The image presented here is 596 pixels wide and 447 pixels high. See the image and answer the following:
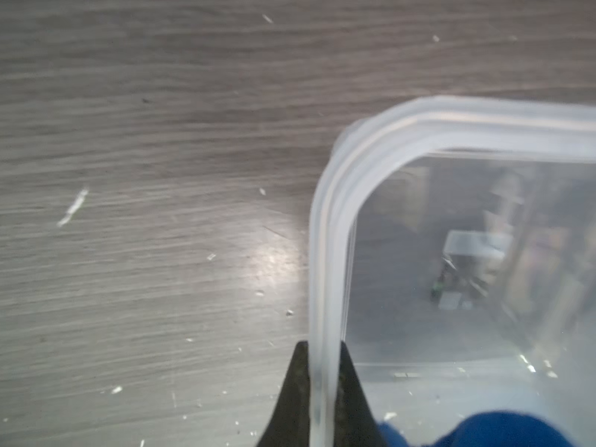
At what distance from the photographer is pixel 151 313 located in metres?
0.14

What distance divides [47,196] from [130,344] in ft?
0.28

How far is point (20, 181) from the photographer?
0.360 ft

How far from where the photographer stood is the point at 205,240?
12.5 centimetres

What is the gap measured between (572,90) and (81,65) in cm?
19.9

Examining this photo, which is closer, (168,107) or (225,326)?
(168,107)

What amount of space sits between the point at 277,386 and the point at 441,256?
0.13 metres

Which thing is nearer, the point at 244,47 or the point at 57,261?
the point at 244,47

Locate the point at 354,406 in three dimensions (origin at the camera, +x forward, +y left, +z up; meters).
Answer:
(0.064, -0.015, -0.044)

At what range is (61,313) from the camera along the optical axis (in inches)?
5.44

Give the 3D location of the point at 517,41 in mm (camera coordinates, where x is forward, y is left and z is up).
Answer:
(93, -89, 69)

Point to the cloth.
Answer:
(493, 430)

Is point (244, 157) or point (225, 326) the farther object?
point (225, 326)

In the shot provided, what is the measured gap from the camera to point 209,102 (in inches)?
3.93

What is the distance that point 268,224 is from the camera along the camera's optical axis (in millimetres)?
123

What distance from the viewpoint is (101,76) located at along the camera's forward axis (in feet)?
0.31

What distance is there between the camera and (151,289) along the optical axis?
0.14 metres

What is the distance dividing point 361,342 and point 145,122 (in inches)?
6.20
